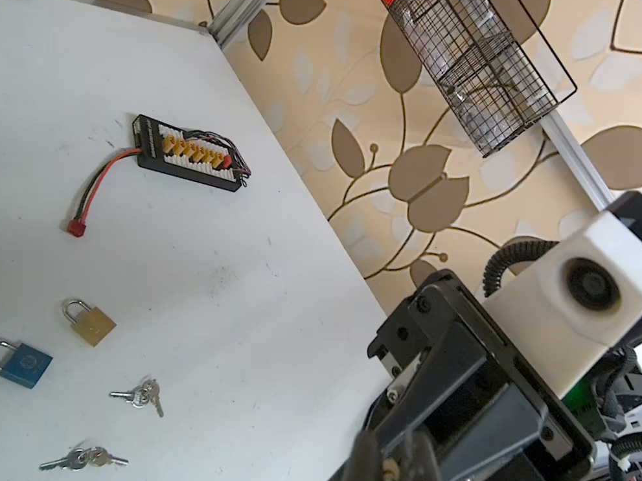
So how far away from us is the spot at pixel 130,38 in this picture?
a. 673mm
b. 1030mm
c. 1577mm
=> a
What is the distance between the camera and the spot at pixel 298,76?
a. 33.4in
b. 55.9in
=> a
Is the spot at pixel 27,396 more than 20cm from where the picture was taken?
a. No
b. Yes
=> b
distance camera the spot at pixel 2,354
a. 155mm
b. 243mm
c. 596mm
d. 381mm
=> d
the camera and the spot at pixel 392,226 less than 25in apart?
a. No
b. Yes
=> a
